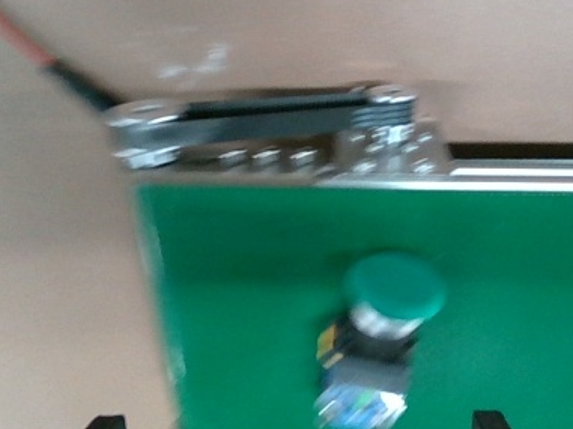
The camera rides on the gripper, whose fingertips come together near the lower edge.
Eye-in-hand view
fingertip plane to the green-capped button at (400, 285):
3.6 inches
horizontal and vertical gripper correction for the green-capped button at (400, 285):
right: 1.4 inches, then up: 0.8 inches
